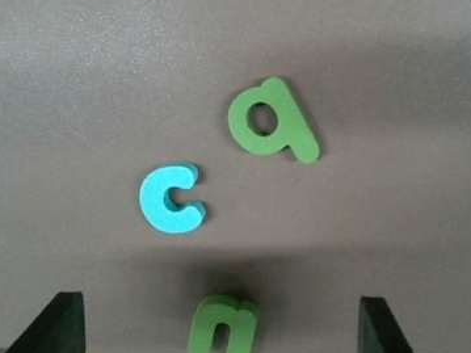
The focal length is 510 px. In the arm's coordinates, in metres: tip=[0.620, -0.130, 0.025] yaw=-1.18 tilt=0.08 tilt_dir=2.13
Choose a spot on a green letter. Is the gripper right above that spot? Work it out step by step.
Green letter: pixel (291, 133)
Going straight down, the gripper lands at: (231, 289)
Offset right in the picture: about 0.023 m
Offset up in the picture: about 0.060 m
Picture right, in the arm's axes = (cos(yaw), sin(yaw)) = (cos(-1.18), sin(-1.18)) = (0.381, -0.925)
Picture up, in the arm's axes = (-sin(yaw), cos(yaw)) = (0.925, 0.381)
Move = offset right * picture right + offset up * picture up = 0.023 * (0.381, -0.925) + 0.060 * (0.925, 0.381) = (0.064, 0.002) m
Target = tip + move = (0.620, -0.130) + (0.064, 0.002) = (0.684, -0.128) m
Distance to move = sqrt(0.064^2 + 0.002^2) = 0.064 m
Lined up (within 0.02 m)? 0.064 >= 0.02, so no
